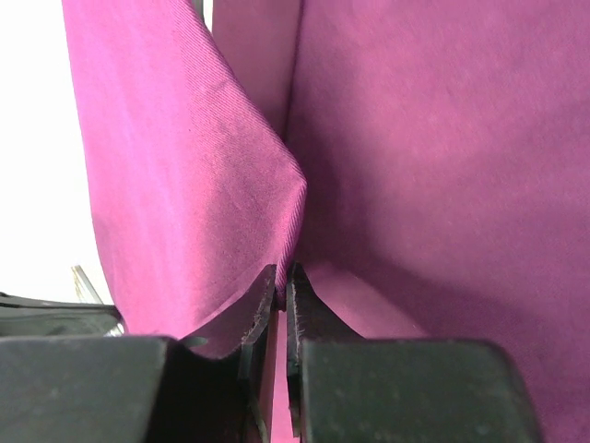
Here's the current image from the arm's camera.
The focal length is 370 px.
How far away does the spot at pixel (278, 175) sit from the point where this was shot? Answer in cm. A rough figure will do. Approx. 13 cm
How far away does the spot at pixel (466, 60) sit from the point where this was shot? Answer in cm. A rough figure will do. Approx. 10 cm
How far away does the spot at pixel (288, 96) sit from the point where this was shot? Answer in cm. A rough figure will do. Approx. 16 cm
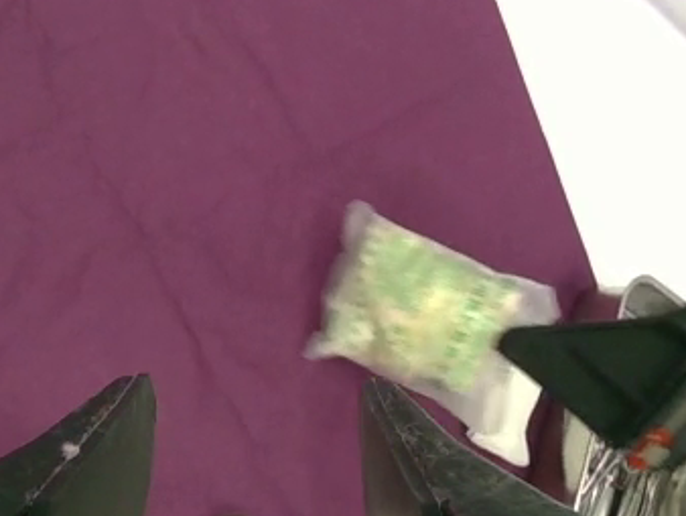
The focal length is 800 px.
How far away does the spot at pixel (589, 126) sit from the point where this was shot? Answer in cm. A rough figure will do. Approx. 61 cm
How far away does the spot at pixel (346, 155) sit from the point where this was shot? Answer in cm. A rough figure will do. Approx. 47 cm
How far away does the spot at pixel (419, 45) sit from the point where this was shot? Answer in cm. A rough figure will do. Approx. 51 cm
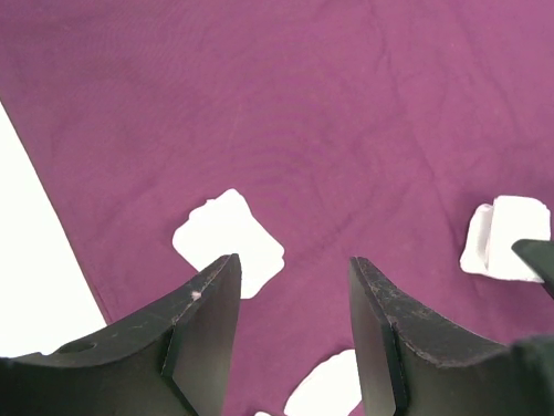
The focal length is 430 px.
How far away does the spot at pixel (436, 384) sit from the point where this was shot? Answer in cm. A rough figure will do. Approx. 5 cm
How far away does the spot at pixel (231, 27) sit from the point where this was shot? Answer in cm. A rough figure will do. Approx. 35 cm
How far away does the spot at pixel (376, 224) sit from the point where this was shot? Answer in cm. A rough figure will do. Approx. 38 cm
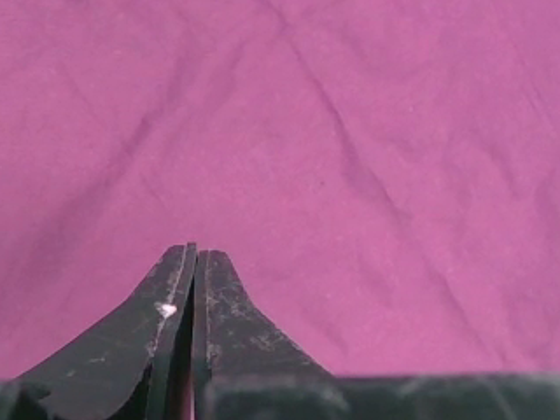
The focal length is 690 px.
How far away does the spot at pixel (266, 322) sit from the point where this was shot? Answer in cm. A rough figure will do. Approx. 10 cm
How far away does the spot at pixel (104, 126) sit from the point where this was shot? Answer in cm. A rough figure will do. Approx. 33 cm
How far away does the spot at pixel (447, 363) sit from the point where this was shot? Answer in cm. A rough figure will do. Approx. 43 cm
